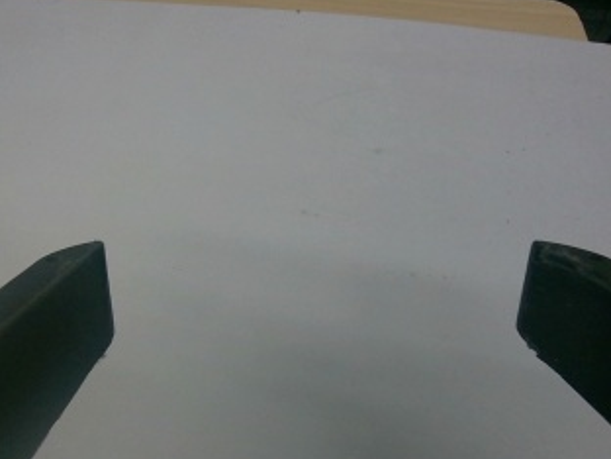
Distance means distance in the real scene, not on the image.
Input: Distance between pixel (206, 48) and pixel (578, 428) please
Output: 25.7 centimeters
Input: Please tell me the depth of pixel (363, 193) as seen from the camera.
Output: 19.3 centimeters
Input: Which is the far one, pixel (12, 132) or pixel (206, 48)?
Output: pixel (206, 48)
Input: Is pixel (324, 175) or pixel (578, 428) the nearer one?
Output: pixel (578, 428)
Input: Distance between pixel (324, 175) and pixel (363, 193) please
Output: 2.0 centimeters
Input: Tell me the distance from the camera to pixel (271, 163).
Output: 20.2 centimeters
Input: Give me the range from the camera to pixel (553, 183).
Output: 19.9 centimeters
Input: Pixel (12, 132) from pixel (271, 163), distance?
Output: 14.0 centimeters
